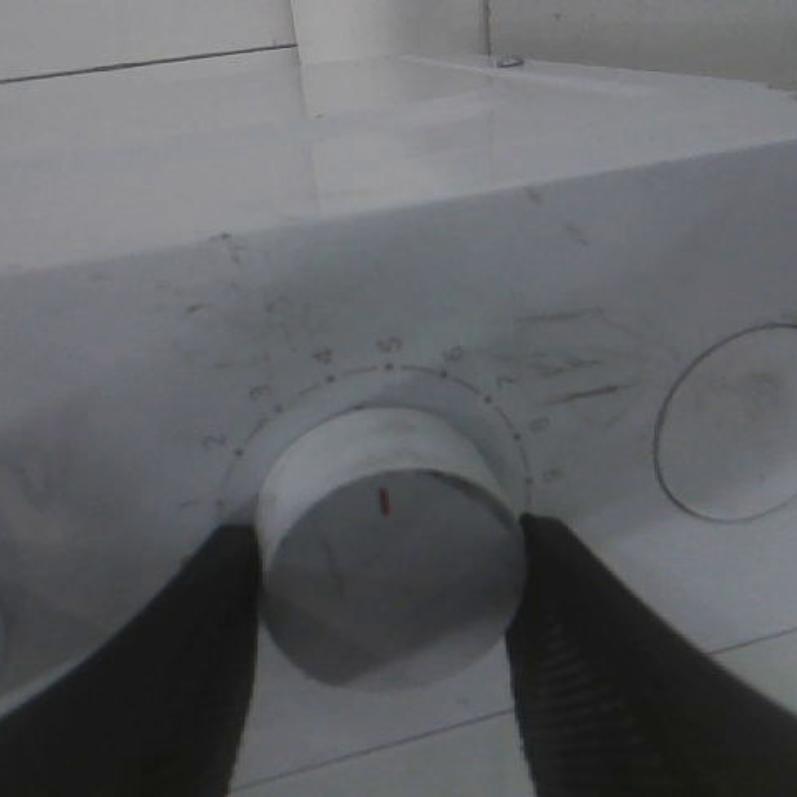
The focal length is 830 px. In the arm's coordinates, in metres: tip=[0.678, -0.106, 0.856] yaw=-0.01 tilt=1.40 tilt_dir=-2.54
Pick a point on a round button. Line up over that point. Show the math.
Round button: at (754, 420)
Where the gripper would land: (382, 584)
Gap right in the image ≈ -0.014 m (measured parallel to the ground, though from here the point appears right of the landing spot)
Gap up in the image ≈ 0.002 m
Image right, in the arm's axes = (cos(yaw), sin(yaw)) = (cos(-0.01), sin(-0.01)) = (1.000, -0.010)
Image up, in the arm's axes = (-sin(yaw), cos(yaw)) = (0.010, 1.000)
Move = gap right × image right + gap up × image up = -0.014 × (1.000, -0.010) + 0.002 × (0.010, 1.000) = (-0.014, 0.002) m
New position = tip + move = (0.678, -0.106) + (-0.014, 0.002) = (0.664, -0.104) m
Distance to move = √((-0.014)² + 0.002²) = 0.014 m
Lined up to begin with (within 0.02 m)? 0.014 < 0.02, so yes
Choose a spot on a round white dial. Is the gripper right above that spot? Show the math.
Round white dial: at (397, 600)
Where the gripper would land: (382, 584)
Gap right in the image ≈ 0.006 m
Gap up in the image ≈ 0.009 m
Image right, in the arm's axes = (cos(yaw), sin(yaw)) = (cos(-0.01), sin(-0.01)) = (1.000, -0.010)
Image up, in the arm's axes = (-sin(yaw), cos(yaw)) = (0.010, 1.000)
Move = gap right × image right + gap up × image up = 0.006 × (1.000, -0.010) + 0.009 × (0.010, 1.000) = (0.006, 0.009) m
New position = tip + move = (0.678, -0.106) + (0.006, 0.009) = (0.684, -0.097) m
Distance to move = √(0.006² + 0.009²) = 0.011 m
Lined up (within 0.02 m)? 0.011 < 0.02, so yes
